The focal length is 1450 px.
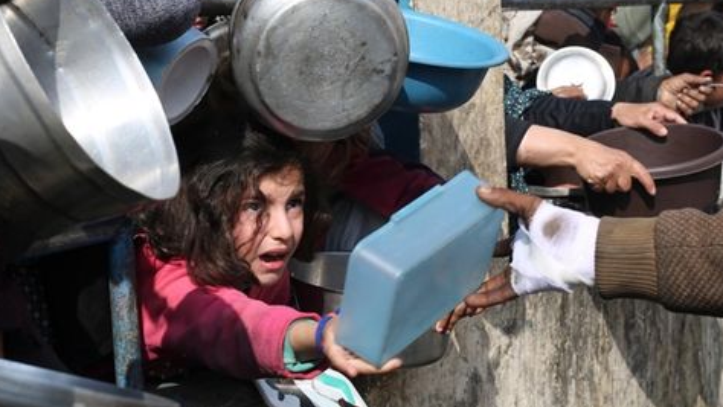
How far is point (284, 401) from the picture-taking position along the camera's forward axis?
3003mm

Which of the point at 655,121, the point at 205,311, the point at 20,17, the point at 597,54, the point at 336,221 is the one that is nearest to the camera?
the point at 20,17

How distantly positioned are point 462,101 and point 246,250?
2.39 ft

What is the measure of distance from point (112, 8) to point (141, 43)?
128 mm

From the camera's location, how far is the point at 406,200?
3454 millimetres

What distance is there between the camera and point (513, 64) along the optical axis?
590 cm

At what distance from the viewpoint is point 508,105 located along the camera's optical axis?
4.96m

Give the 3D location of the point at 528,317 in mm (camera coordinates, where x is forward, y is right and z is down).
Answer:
(4233, 484, 333)

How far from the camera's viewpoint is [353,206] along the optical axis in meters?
3.52

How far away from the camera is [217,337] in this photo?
9.02ft

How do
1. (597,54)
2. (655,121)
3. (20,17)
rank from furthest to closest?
1. (597,54)
2. (655,121)
3. (20,17)

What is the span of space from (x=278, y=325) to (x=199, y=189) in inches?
15.3

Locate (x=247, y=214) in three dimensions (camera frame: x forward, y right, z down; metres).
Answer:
(2.98, -0.23, 0.02)

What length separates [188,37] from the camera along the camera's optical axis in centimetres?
274

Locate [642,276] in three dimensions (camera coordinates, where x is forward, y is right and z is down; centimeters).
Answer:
(304, 58, 15)

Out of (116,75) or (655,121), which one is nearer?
(116,75)

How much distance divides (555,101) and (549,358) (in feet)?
3.19

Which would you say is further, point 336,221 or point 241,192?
point 336,221

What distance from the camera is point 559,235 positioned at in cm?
309

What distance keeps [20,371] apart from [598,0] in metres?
3.89

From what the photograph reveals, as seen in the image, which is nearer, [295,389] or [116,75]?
[116,75]

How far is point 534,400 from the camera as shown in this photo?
4.30 meters

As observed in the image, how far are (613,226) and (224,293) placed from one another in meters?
0.85
